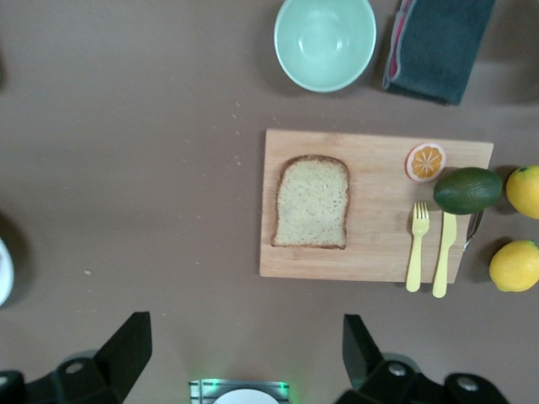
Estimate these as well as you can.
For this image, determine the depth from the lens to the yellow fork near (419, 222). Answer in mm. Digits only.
493
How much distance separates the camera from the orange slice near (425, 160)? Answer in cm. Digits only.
46.6
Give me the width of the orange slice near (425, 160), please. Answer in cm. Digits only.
5.7
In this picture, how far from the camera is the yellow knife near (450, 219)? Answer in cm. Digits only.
49.8
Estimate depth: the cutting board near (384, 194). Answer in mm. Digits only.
488
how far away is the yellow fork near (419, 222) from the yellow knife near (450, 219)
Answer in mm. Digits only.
50
